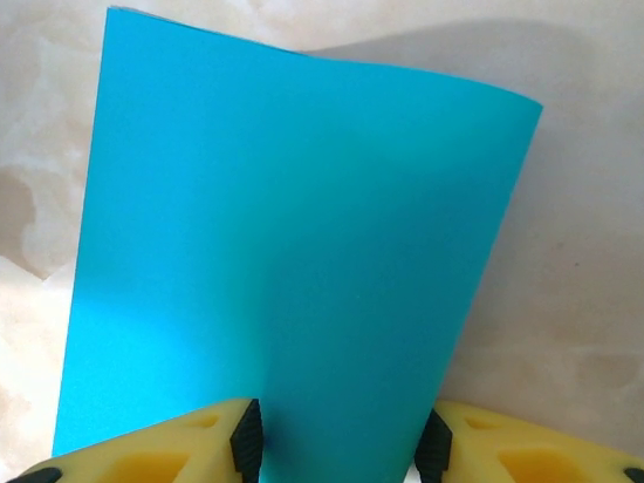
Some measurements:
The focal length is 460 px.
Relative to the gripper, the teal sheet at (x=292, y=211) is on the left.
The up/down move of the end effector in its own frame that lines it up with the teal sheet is 1.5 in up.
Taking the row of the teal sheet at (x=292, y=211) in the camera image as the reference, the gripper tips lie below it.
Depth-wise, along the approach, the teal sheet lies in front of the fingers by 0.6 in.
